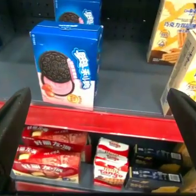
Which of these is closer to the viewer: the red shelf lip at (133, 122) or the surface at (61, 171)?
The red shelf lip at (133, 122).
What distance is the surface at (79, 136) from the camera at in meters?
0.655 meters.
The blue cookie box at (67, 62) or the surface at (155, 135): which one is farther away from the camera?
The surface at (155, 135).
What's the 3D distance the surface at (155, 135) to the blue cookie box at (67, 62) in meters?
0.216 meters.
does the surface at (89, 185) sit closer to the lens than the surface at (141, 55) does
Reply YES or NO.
NO.
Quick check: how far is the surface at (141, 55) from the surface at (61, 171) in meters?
0.463 meters.
